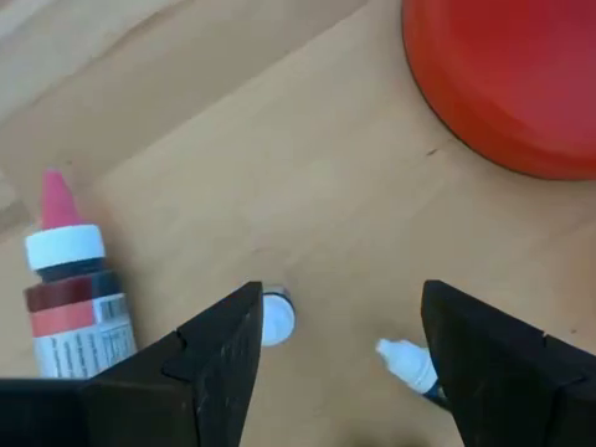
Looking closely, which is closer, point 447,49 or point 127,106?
point 447,49

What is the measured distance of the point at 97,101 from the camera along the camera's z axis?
18.2cm

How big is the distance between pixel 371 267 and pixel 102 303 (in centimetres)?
11.1

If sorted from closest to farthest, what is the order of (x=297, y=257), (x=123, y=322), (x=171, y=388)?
(x=171, y=388)
(x=123, y=322)
(x=297, y=257)

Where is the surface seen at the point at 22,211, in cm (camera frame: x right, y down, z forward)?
(-12.3, -0.5, 17.7)

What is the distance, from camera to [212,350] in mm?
66

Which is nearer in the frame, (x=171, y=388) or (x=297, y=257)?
(x=171, y=388)

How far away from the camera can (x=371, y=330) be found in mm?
177

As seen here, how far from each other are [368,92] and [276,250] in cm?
8.4

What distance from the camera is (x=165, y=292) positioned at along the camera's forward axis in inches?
6.95

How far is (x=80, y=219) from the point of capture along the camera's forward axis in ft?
0.531

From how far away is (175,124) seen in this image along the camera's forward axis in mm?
182

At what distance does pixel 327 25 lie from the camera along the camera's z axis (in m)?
0.188

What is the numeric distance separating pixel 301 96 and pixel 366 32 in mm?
43

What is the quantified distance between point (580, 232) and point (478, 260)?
0.163 feet

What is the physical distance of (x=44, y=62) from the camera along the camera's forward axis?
18.3 cm

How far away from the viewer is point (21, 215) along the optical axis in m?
0.177

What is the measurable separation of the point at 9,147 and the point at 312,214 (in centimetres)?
14.1

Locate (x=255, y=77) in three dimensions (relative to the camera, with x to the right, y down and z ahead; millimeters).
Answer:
(-20, -67, 185)

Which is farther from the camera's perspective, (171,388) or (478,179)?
(478,179)

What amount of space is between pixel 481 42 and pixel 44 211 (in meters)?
0.187

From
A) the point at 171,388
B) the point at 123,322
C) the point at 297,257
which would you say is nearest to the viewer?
the point at 171,388

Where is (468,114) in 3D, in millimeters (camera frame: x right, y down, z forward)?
(71, -45, 167)
